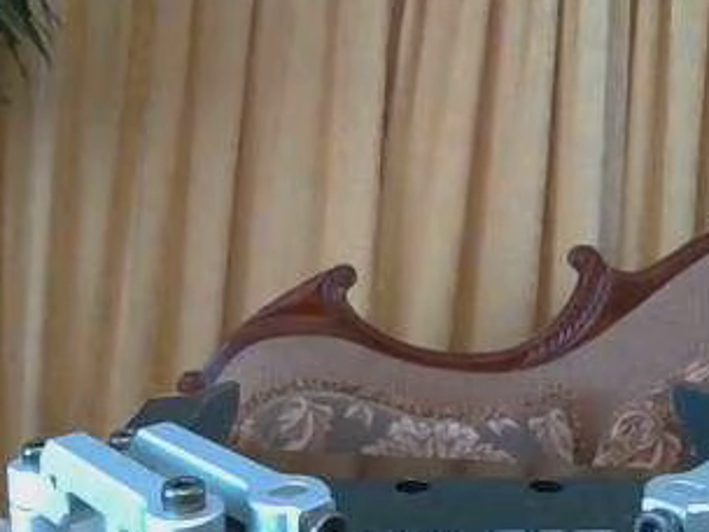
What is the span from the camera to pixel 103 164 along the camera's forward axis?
2605mm

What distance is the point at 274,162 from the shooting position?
262.5cm

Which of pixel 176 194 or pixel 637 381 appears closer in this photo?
pixel 637 381

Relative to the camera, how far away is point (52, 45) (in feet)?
8.364

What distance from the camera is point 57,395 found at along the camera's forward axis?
2.631 m

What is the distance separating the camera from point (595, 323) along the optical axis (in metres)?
2.129

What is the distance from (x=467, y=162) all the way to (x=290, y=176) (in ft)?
1.668

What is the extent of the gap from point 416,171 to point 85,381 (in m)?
1.105

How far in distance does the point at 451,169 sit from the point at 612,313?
2.305 ft

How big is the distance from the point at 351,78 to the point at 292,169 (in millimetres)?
308

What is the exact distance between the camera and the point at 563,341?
211.4cm

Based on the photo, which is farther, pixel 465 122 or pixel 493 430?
pixel 465 122

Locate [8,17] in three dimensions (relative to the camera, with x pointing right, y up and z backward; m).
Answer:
(-0.782, 0.565, -2.087)

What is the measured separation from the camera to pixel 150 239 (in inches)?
103.43

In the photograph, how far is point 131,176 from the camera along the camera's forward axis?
102.72 inches

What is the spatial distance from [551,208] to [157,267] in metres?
1.136

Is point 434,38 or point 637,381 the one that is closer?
point 637,381

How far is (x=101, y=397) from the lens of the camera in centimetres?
267.1

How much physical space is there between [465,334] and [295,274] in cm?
52.2

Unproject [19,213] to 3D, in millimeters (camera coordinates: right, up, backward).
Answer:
(-920, 150, -2594)

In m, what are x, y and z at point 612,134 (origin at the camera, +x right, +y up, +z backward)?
(0.745, 0.382, -2.594)
